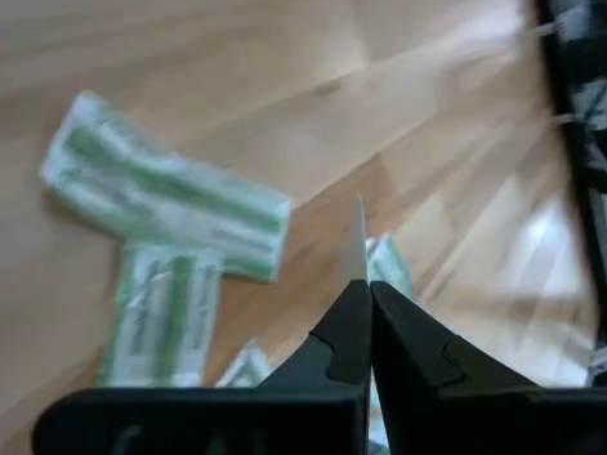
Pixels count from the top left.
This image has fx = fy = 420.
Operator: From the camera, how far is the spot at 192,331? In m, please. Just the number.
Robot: 0.137
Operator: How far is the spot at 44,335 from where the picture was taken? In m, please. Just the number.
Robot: 0.112
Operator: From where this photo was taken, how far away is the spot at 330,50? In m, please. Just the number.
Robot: 0.202
